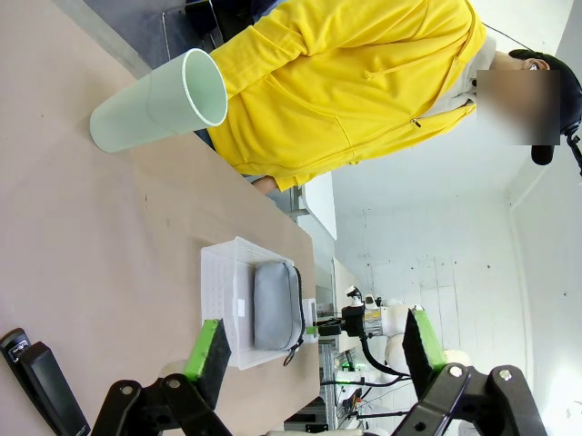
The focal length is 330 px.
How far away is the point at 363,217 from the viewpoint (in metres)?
3.449

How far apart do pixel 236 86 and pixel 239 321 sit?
472 millimetres

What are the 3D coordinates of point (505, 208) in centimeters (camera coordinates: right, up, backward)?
(220.5, 15.4, -292.4)

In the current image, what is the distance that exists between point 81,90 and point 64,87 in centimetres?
2.9

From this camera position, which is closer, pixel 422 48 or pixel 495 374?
pixel 495 374

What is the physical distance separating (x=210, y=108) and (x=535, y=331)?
336.7 centimetres

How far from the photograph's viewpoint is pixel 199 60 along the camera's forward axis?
1.060 ft

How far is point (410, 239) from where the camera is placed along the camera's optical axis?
127.21 inches

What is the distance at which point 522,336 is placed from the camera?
2.544 m

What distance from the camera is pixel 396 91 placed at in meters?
0.607

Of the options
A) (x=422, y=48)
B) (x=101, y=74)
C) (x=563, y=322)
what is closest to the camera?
(x=101, y=74)

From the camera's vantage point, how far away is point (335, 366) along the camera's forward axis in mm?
1846

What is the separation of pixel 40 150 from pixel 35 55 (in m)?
0.114

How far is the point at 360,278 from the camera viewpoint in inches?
130.31

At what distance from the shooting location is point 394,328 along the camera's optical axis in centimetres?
86.2

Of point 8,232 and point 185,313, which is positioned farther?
point 185,313

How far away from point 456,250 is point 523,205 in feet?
2.737

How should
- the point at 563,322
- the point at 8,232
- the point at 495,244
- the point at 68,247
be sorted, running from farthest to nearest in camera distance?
the point at 495,244, the point at 563,322, the point at 68,247, the point at 8,232

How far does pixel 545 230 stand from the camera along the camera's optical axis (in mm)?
2303

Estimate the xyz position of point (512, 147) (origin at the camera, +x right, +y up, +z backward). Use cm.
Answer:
(184.2, 63.4, -228.1)

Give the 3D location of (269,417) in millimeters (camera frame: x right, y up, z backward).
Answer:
(-53, -454, -679)

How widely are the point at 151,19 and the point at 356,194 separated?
236.7cm

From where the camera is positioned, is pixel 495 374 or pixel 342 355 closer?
pixel 495 374
